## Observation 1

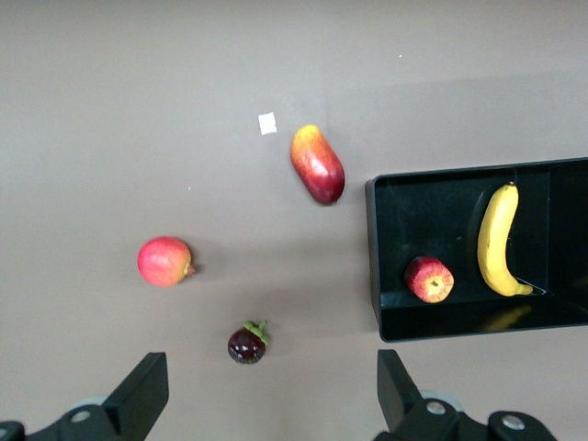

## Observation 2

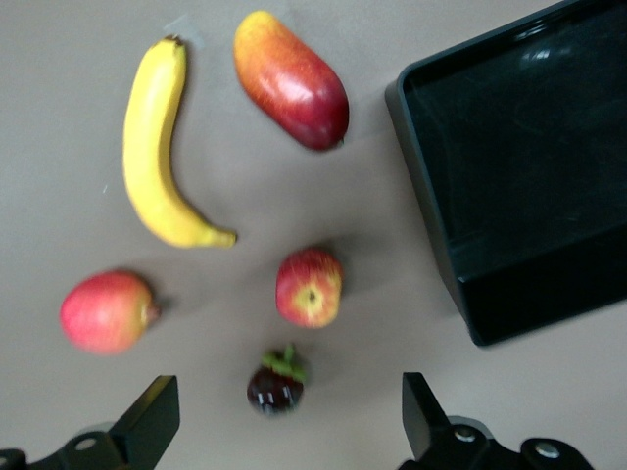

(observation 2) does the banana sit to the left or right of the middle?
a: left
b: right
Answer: a
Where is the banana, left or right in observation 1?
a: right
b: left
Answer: a
